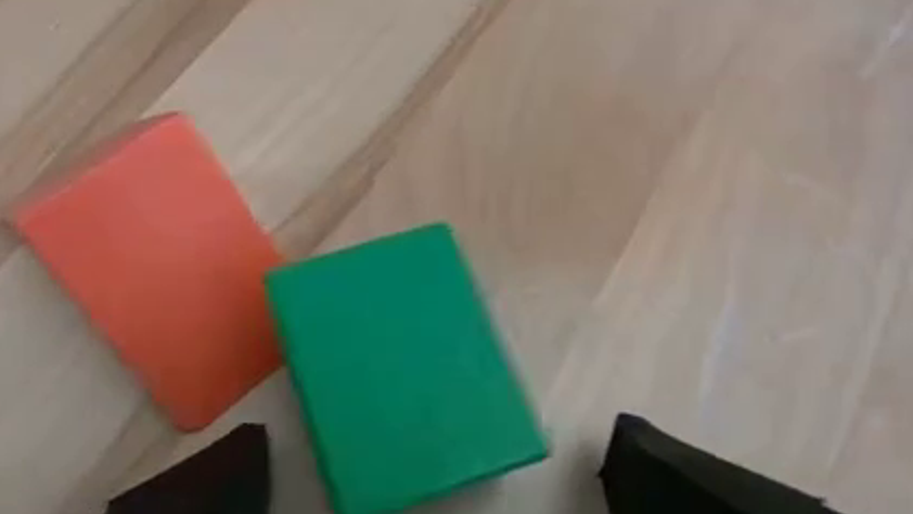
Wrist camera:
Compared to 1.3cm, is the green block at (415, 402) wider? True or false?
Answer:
true
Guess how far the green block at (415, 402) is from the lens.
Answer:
9cm
